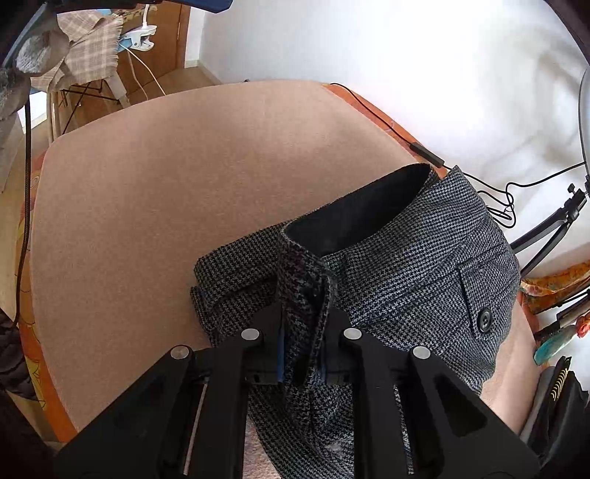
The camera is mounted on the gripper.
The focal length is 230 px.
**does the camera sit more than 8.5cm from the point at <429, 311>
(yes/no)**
yes

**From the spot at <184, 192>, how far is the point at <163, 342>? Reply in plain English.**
~12.1cm

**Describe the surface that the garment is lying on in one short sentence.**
It is lying on a flat, pinkish-tan surface with rounded corners.

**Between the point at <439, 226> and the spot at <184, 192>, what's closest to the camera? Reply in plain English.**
The point at <439, 226>.

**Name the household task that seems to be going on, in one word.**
Folding

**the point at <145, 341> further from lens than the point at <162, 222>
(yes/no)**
no

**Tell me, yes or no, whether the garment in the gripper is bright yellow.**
No, it's dark grey.

